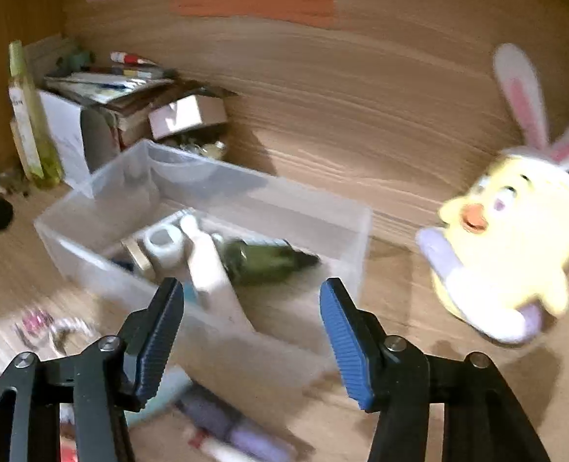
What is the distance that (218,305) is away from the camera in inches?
8.99

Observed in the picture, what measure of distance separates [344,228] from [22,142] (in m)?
0.427

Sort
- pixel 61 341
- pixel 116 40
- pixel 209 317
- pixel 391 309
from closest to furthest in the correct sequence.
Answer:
pixel 209 317 → pixel 61 341 → pixel 391 309 → pixel 116 40

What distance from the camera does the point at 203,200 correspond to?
0.329 meters

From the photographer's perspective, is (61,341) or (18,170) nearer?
(61,341)

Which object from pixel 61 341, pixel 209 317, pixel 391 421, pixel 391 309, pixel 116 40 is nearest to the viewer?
pixel 391 421

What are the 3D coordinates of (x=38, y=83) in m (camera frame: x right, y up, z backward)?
(-0.350, 0.211, -0.285)

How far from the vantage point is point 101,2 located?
0.979 ft

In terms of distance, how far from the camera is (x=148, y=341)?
7.3cm

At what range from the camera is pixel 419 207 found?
0.363 metres

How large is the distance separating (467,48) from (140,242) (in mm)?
391

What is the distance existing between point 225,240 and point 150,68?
255 mm

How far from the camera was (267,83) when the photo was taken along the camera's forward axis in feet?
1.080

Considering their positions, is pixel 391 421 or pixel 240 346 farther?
pixel 240 346

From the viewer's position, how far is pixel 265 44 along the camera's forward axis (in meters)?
0.298

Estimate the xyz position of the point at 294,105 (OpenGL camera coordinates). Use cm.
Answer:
(1.4, 14.9, -33.7)

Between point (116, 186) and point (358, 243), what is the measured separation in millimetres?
245

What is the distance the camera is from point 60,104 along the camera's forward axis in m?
0.254

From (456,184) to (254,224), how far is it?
0.250m

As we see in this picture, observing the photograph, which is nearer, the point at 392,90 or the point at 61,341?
the point at 61,341

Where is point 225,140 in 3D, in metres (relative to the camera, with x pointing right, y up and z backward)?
(-0.072, 0.111, -0.354)

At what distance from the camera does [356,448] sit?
18.0cm

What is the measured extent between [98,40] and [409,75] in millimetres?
460
